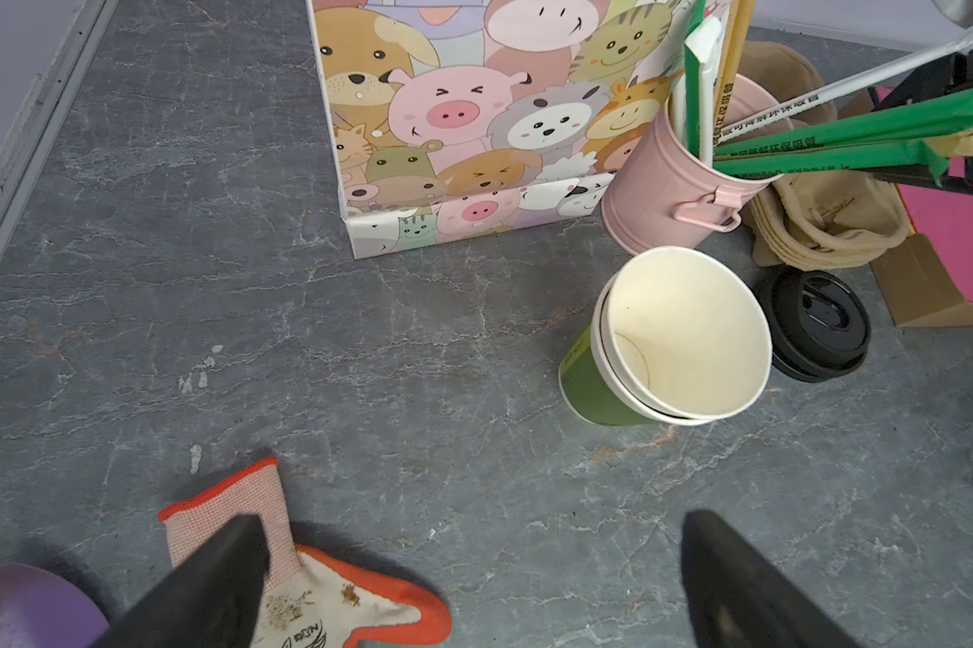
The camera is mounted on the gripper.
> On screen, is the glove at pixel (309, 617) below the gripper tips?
Yes.
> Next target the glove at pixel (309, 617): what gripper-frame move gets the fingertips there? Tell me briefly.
Move the gripper 8.5 cm to the left, 18.7 cm down and 8.9 cm forward.
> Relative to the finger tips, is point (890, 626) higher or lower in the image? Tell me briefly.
In the image, point (890, 626) appears lower than the finger tips.
